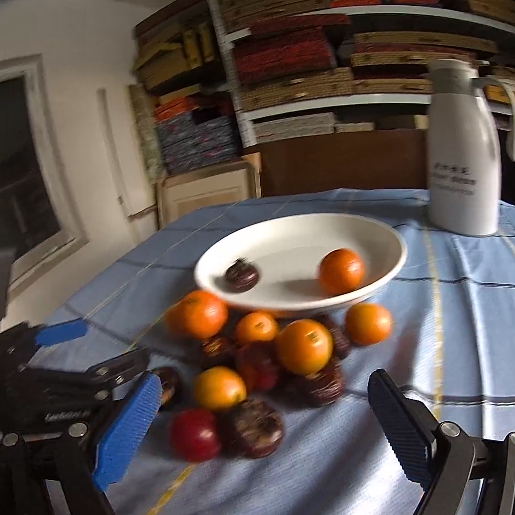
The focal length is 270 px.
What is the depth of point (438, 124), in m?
0.303
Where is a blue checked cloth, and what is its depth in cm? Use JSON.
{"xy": [462, 318], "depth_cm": 21.4}
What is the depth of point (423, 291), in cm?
26.2
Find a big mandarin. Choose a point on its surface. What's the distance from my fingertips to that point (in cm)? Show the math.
Where the fingertips would meet: at (267, 373), depth ≈ 12.9 cm
Big mandarin: at (304, 344), depth ≈ 16.9 cm
Forward = object depth − fingertip depth = 16.9 − 12.9 = 4.0 cm
Right of the fingertips ≈ 2.3 cm
Down from the fingertips ≈ -0.7 cm
Distance = √(forward² + right² + down²) = √(4.0² + 2.3² + (-0.7)²) = 4.7 cm
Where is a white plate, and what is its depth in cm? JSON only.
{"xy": [287, 248], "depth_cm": 39.9}
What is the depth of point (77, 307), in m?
0.402
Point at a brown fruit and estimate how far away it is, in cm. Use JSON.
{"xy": [250, 429], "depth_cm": 15.3}
